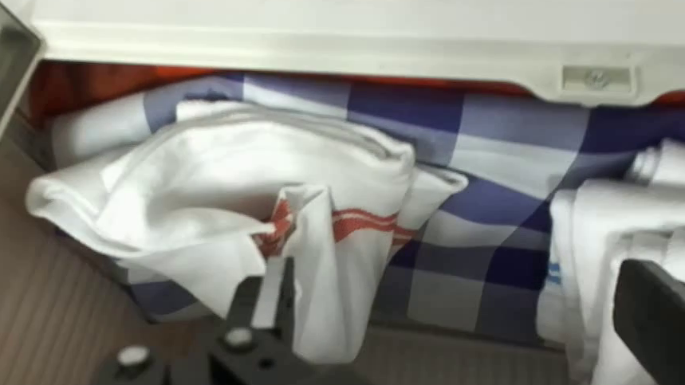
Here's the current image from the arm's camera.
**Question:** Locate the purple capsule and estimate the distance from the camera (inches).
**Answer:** I don't see the purple capsule anywhere in the frame.

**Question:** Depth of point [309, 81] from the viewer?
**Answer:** 8.8 inches

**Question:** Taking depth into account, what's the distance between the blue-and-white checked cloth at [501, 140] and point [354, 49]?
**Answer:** 2.6 inches

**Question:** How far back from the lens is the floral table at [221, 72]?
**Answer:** I can't see the floral table here.

